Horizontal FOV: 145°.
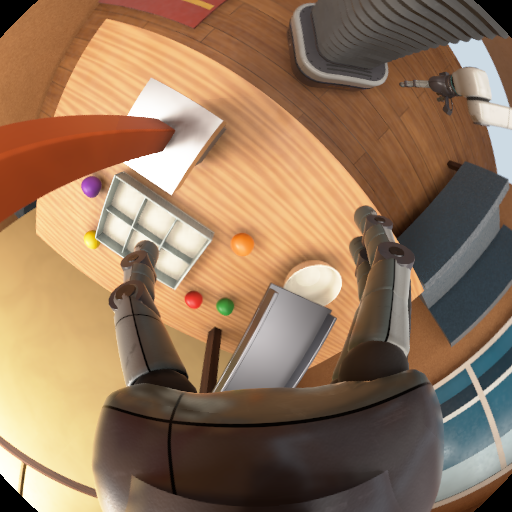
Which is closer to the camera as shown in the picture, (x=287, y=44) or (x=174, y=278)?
(x=174, y=278)

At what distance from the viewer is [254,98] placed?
0.25 meters

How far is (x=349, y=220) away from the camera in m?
0.37

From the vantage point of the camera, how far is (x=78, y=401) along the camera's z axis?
52.3cm

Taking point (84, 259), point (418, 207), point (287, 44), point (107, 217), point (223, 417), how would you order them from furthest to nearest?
point (418, 207)
point (287, 44)
point (84, 259)
point (107, 217)
point (223, 417)

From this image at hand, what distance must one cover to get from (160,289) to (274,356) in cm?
31.3

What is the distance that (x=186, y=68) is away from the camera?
21.2 centimetres

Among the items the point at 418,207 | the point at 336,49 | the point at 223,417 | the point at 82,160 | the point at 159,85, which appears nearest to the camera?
the point at 223,417

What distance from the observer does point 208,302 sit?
487mm

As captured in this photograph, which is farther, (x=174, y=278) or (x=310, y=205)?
(x=174, y=278)

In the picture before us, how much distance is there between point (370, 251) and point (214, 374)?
475mm

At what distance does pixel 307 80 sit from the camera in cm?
72.7

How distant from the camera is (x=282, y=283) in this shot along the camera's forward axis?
0.46 metres

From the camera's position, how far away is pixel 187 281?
448 mm

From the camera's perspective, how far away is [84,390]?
1.930 ft

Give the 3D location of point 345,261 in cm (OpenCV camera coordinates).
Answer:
(20.2, 1.2, 42.6)

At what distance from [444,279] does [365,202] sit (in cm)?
136.8

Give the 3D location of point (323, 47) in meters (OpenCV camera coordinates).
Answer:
(0.280, -0.865, 0.484)

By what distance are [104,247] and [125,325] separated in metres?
0.46

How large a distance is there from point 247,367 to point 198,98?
1.607 feet

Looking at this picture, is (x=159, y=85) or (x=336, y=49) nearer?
(x=159, y=85)

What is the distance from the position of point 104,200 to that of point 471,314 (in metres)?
2.04

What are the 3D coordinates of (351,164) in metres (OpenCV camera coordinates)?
(0.597, -0.572, 1.081)
